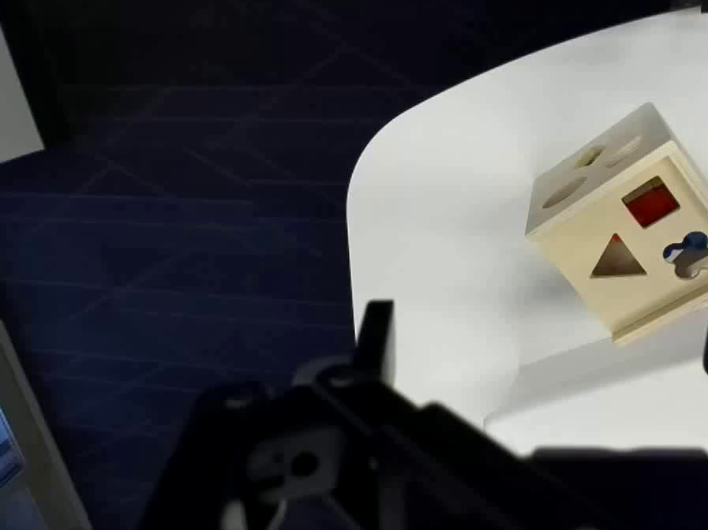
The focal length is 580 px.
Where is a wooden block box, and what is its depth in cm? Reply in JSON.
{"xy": [630, 225], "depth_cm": 48.9}
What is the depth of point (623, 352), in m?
0.643
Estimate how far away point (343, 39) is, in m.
1.377
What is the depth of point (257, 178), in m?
1.596
